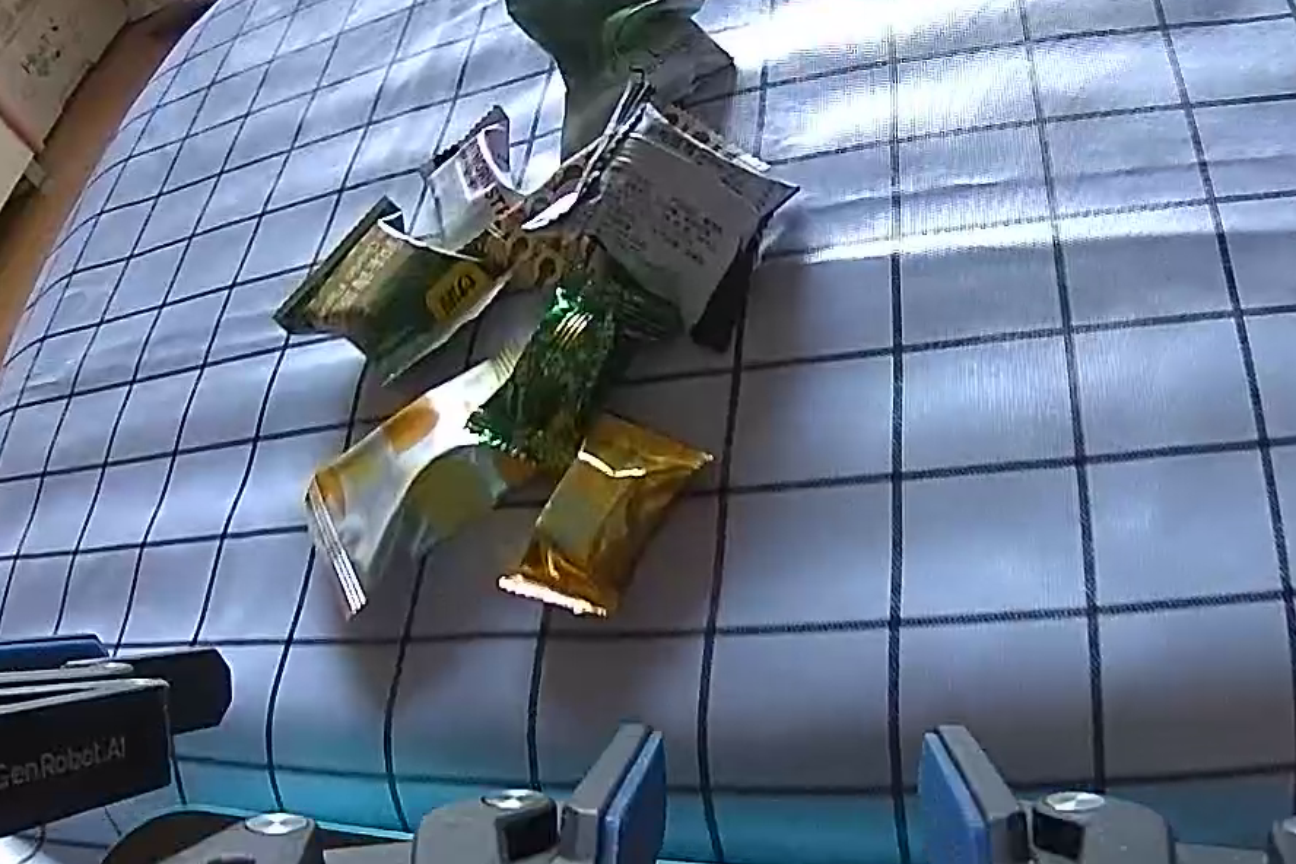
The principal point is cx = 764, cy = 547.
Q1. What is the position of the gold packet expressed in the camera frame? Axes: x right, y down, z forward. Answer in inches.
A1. (-1.6, 0.2, 9.6)

